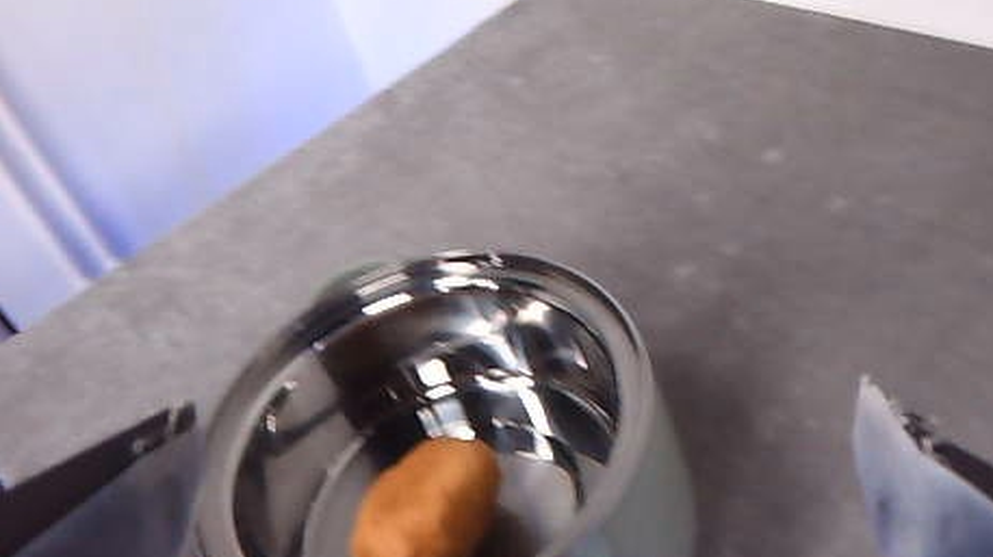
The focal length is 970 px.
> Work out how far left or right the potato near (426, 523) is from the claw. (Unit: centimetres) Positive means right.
-5.3
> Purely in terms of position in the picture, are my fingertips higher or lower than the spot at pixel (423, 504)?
higher
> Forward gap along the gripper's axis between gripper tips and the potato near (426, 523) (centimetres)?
28.1
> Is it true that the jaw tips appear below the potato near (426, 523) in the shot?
no
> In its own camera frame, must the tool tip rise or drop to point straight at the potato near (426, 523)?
down
